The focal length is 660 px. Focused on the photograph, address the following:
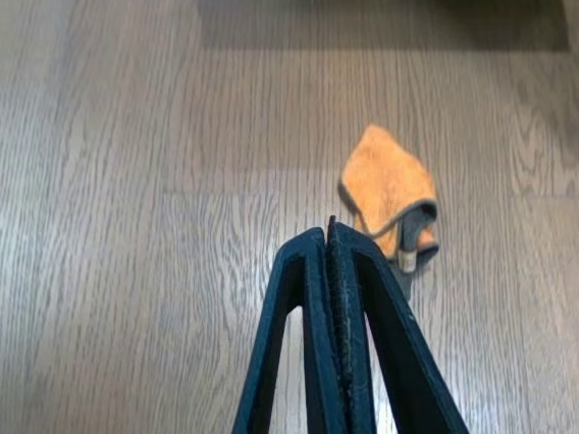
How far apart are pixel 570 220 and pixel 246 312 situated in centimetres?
37.0

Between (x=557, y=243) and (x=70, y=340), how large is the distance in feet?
1.735

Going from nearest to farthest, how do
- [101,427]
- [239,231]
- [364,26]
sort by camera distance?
[101,427]
[239,231]
[364,26]

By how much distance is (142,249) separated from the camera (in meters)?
0.703

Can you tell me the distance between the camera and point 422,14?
82.1 centimetres

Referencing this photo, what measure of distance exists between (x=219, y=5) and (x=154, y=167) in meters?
0.226

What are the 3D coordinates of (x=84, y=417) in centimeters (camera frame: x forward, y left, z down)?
(63.8, 20.7, 19.9)

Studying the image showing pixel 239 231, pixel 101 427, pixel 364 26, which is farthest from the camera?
pixel 364 26

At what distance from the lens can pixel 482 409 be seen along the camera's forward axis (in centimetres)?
65.1

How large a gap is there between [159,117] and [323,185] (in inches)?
8.05

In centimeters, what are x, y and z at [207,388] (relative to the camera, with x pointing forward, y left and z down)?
(65.1, 8.4, 17.2)

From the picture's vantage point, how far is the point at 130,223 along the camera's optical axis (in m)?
0.713

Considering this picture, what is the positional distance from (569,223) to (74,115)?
1.865ft

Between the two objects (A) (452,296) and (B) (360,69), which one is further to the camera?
(B) (360,69)

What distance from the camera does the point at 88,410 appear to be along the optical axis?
2.102 feet

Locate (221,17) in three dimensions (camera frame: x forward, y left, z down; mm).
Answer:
(812, 84, -240)

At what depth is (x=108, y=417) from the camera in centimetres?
63.9

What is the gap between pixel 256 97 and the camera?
30.41 inches

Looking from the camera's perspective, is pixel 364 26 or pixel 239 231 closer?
pixel 239 231

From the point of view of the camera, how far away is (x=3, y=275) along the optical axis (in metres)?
0.690

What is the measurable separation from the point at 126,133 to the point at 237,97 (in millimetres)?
133

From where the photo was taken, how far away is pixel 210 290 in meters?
0.688

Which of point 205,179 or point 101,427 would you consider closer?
point 101,427
